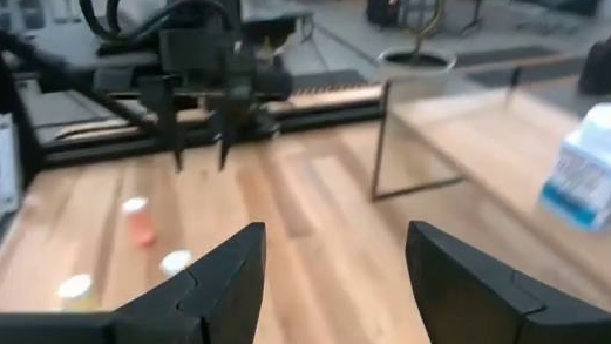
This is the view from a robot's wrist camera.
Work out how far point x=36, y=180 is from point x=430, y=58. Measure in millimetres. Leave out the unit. 727
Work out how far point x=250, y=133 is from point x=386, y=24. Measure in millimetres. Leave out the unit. 4325
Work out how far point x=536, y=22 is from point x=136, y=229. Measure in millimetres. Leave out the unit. 4650
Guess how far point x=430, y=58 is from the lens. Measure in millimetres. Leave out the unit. 703
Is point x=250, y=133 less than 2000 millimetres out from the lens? yes
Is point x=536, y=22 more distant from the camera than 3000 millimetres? yes
